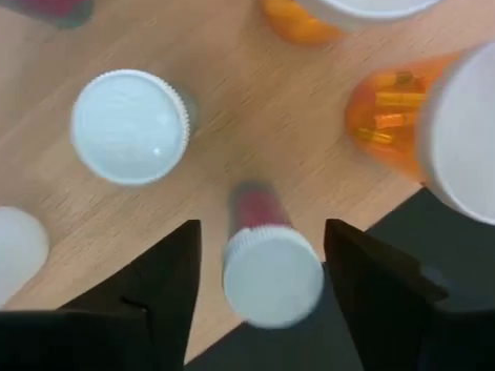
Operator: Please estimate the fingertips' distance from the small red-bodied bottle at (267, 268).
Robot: 0.02 m.
